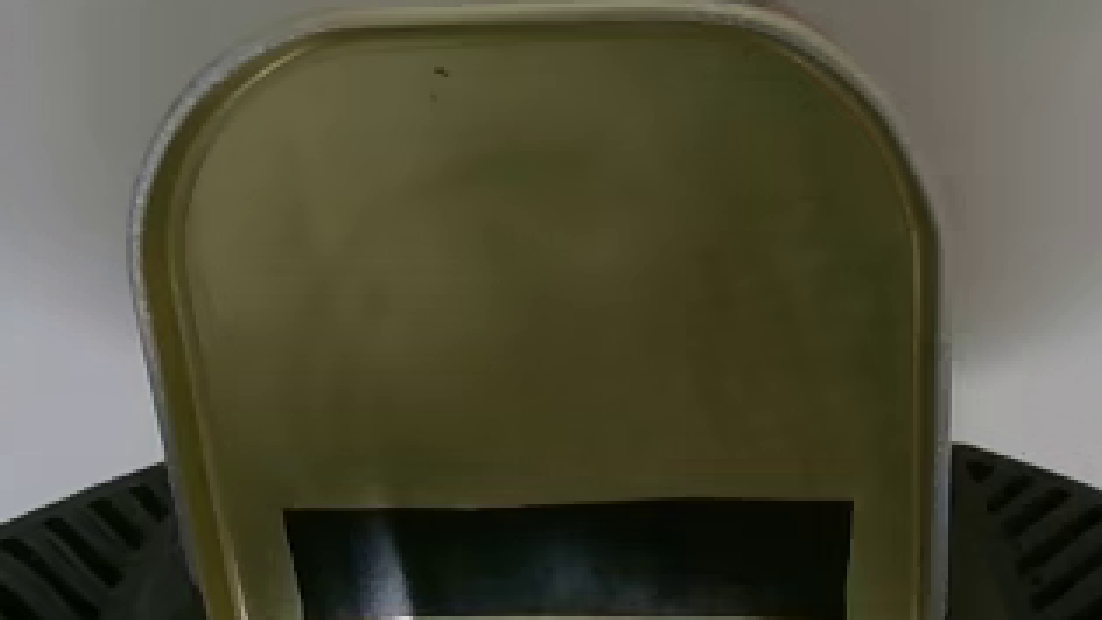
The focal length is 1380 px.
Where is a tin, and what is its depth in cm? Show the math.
Pixel: (540, 331)
Endpoints: (212, 613), (932, 580)
Size in pixels = √((932 − 212)² + (613 − 580)²) = 721 px
Real size ≈ 5.2 cm
Depth = focal length × real size ÷ size in pixels = 1380 × 5.2 ÷ 721 = 10.0 cm
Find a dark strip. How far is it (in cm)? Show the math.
Pixel: (729, 558)
Endpoints: (295, 565), (848, 561)
Size in pixels = √((848 − 295)² + (565 − 561)²) = 553 px
Real size ≈ 4.0 cm
Depth = focal length × real size ÷ size in pixels = 1380 × 4.0 ÷ 553 = 10.0 cm
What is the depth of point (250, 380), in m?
0.095
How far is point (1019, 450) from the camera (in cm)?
15.6
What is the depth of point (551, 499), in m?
0.098
